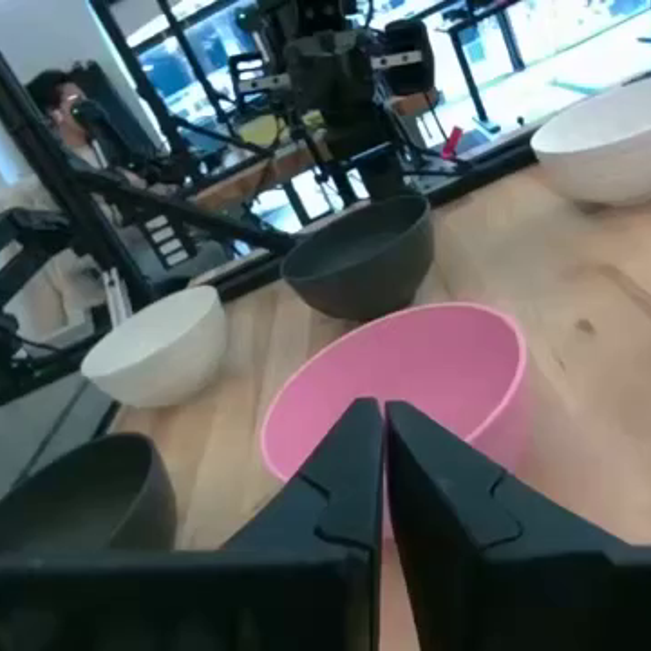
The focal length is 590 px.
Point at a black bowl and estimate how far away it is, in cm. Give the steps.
Location: (355, 270)
Edges: (297, 291), (433, 237)
Apparent span = √((433 - 297)² + (291 - 237)²) = 146 px
True span ≈ 12.3 cm
Distance from the camera = focal length · true span / apparent span = 590 · 12.3 / 146 = 49.7 cm
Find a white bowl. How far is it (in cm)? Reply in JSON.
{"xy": [624, 141], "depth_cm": 44.9}
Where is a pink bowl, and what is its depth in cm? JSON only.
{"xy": [436, 355], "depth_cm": 36.2}
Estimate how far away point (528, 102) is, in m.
4.343
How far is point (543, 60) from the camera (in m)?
4.344
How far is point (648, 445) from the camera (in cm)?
29.2
